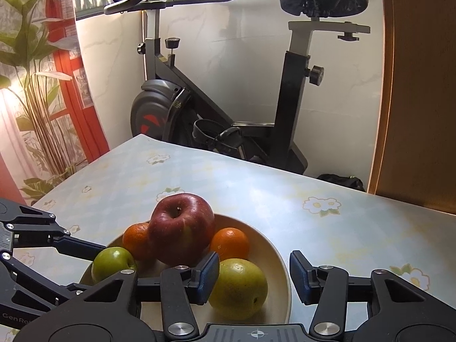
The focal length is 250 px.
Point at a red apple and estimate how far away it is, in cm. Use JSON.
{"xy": [181, 223], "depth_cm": 19.7}
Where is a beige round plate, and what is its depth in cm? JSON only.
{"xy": [265, 256], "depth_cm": 21.3}
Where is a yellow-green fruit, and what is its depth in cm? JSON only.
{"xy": [239, 293], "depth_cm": 16.0}
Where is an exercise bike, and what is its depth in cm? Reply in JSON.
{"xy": [170, 110], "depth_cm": 83.5}
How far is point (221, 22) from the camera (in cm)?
85.2
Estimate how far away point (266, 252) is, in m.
0.213
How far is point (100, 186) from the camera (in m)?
0.381
